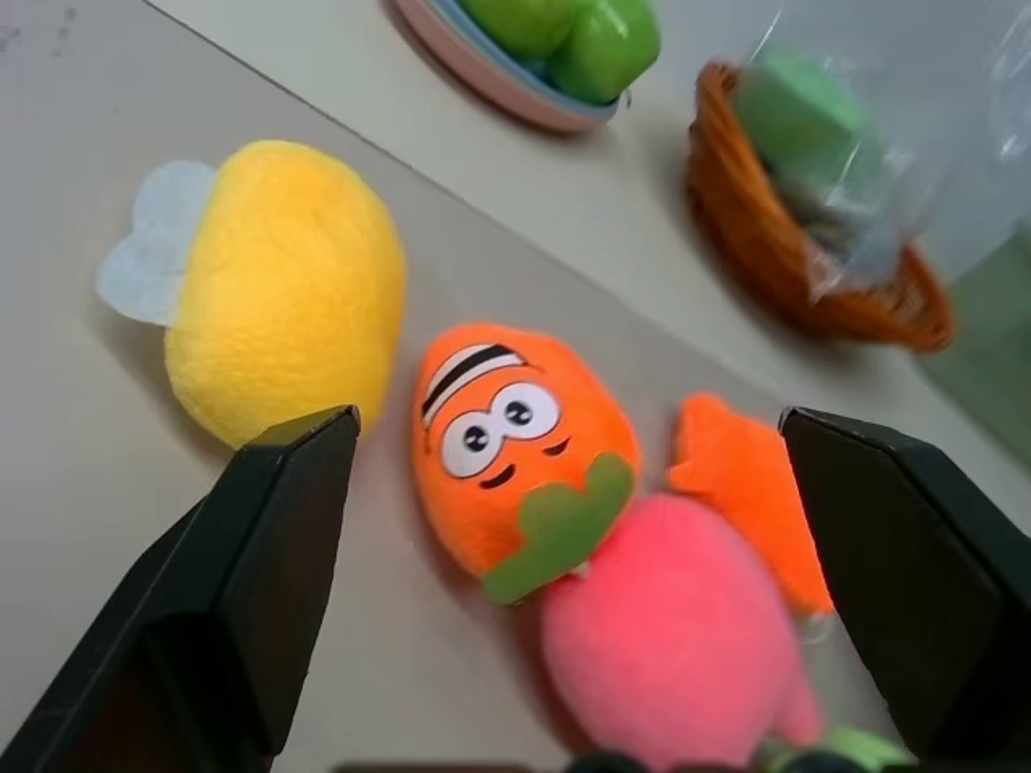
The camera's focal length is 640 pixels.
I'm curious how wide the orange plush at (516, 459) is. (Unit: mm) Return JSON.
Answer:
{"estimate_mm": 67}
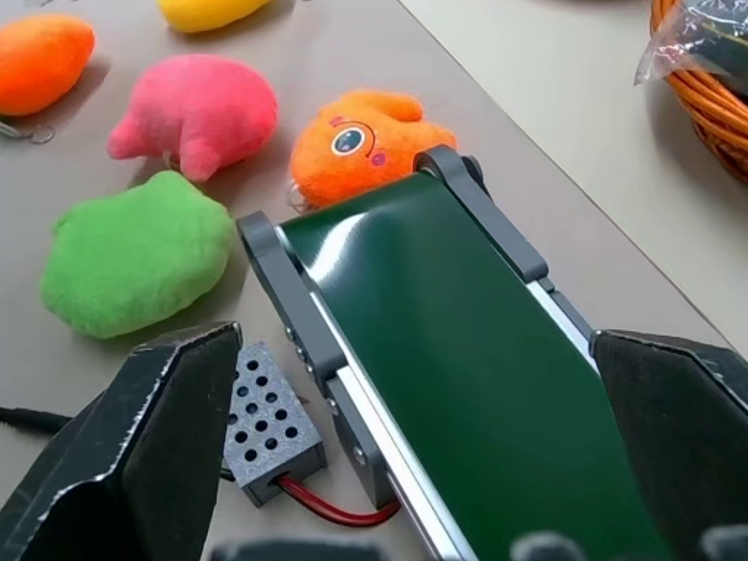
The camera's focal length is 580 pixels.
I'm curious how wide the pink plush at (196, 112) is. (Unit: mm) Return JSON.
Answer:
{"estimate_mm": 88}
